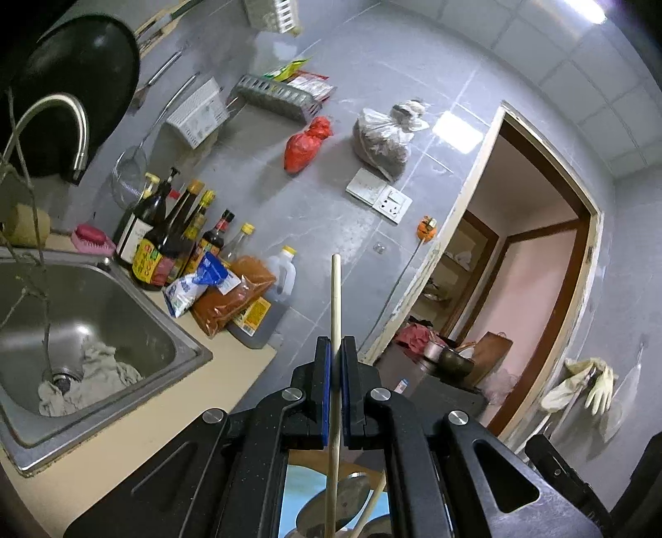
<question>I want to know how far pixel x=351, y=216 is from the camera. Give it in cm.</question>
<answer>66.9cm</answer>
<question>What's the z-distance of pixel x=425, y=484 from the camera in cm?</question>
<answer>4.4cm</answer>
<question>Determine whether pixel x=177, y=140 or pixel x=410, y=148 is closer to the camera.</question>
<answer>pixel x=177, y=140</answer>
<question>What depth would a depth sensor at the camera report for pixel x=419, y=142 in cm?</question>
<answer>67.1cm</answer>
